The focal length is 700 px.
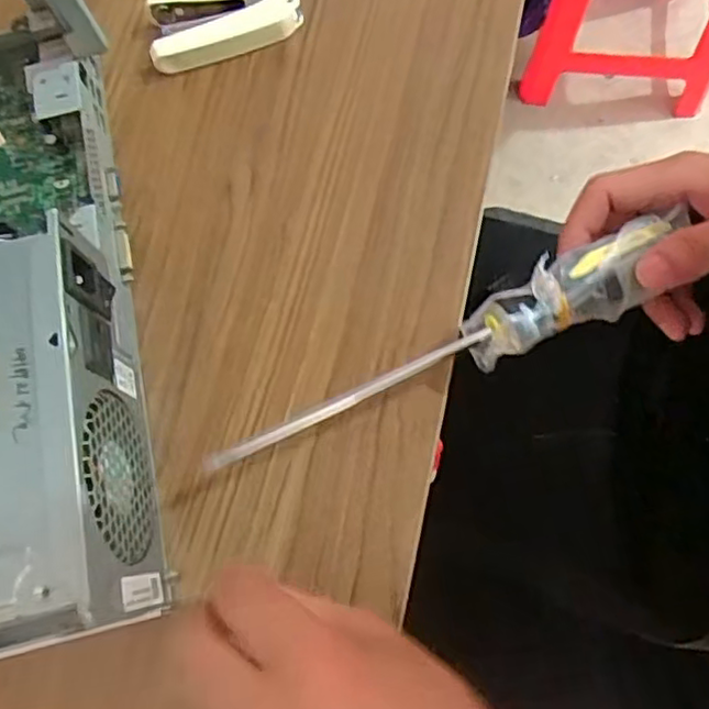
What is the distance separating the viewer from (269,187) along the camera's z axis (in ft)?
1.265

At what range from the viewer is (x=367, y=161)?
0.385m

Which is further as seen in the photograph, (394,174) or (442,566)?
(442,566)

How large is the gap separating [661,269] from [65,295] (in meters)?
0.262

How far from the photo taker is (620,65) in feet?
3.527

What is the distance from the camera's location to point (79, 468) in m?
0.274

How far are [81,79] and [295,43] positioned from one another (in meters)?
0.122

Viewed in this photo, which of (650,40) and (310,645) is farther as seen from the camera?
(650,40)

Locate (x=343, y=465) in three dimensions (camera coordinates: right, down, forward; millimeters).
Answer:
(-4, 53, 343)

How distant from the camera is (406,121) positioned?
39.1 cm

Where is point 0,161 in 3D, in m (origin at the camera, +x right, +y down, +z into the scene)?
(-0.197, -0.109, 0.392)

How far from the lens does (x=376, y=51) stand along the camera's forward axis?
404mm

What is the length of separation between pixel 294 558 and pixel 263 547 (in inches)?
0.60

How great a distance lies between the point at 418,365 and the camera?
32.1cm

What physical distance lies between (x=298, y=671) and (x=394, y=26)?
13.86 inches

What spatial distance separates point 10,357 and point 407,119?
241 millimetres

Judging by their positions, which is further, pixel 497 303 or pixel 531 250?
pixel 531 250

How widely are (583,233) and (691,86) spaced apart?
3.140 ft

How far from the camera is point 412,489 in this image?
13.34 inches

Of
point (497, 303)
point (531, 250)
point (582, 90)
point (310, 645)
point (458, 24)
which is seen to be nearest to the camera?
point (310, 645)

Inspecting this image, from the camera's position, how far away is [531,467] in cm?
43.6

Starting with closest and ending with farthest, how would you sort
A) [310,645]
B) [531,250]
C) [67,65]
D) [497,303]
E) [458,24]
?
[310,645] → [497,303] → [67,65] → [458,24] → [531,250]

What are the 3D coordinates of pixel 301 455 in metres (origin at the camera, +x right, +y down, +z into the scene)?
(-0.025, 0.048, 0.344)
